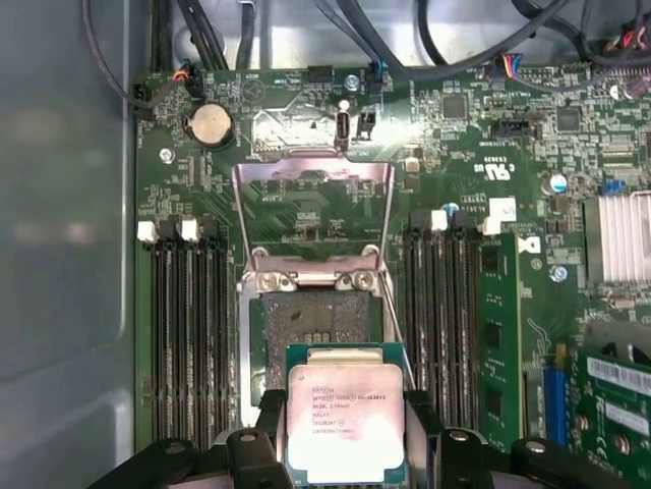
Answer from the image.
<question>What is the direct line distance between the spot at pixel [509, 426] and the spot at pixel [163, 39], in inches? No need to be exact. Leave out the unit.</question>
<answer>10</answer>
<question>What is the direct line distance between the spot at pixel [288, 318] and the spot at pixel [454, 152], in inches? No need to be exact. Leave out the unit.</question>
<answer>5</answer>
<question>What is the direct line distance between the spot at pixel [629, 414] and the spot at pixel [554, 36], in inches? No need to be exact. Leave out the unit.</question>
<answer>8</answer>
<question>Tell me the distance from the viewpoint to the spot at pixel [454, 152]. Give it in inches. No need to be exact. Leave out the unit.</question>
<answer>8</answer>
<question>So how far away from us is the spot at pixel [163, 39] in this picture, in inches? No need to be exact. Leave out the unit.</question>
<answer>9</answer>
